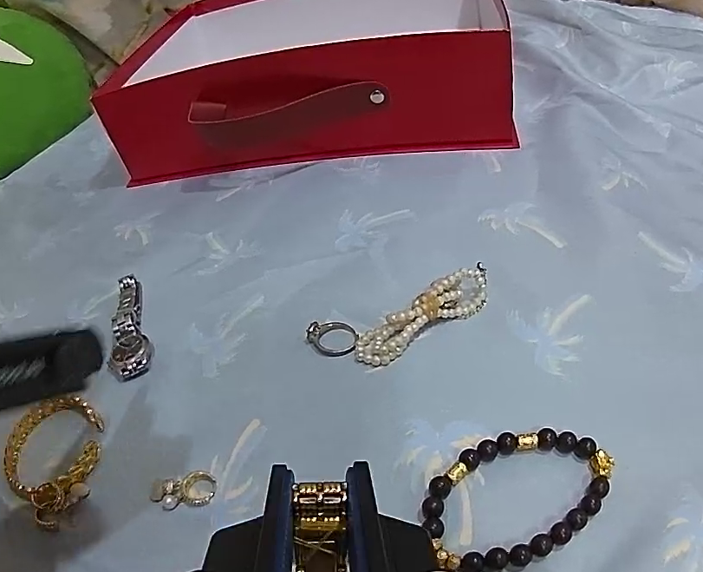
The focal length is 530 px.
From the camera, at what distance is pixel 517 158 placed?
0.362 meters

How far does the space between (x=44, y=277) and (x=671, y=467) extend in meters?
0.399

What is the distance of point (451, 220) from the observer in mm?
312

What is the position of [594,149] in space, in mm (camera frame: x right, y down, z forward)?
(175, -102, 353)

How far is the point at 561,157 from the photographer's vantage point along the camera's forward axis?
35.2 cm

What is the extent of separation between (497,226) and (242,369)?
0.538ft

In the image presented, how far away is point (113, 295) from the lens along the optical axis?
0.313 meters

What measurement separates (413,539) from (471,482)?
107 millimetres

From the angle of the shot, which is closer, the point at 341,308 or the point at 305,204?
the point at 341,308

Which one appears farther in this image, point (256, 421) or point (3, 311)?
point (3, 311)

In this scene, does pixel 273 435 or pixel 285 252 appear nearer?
pixel 273 435

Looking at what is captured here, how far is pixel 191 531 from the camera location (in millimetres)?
183

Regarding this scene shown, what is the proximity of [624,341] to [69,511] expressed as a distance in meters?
0.258

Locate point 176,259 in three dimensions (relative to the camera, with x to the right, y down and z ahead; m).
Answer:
(-0.111, -0.018, 0.331)

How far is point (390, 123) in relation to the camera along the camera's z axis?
0.377 m

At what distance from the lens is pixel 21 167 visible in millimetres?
551

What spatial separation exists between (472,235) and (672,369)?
13.4cm

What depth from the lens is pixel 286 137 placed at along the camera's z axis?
383 millimetres

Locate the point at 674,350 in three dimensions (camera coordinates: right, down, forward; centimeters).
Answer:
(14.8, 2.5, 21.2)

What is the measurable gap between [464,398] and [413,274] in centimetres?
8.5

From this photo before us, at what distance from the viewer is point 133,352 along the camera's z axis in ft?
0.846

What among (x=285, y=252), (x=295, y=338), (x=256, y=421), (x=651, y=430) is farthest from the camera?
(x=285, y=252)

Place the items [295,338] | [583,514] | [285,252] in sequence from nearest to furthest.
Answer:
1. [583,514]
2. [295,338]
3. [285,252]
